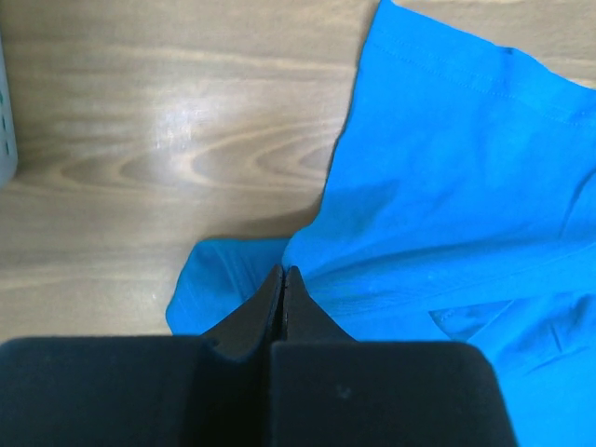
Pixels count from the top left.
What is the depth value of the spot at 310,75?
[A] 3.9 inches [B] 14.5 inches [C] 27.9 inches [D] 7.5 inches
D
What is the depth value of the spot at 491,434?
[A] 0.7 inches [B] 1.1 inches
B
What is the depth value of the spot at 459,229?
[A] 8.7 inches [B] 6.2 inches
A
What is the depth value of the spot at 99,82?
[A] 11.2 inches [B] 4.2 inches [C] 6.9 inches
C
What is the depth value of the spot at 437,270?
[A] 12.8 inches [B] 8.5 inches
B
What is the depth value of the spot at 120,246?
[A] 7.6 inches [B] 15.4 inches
A
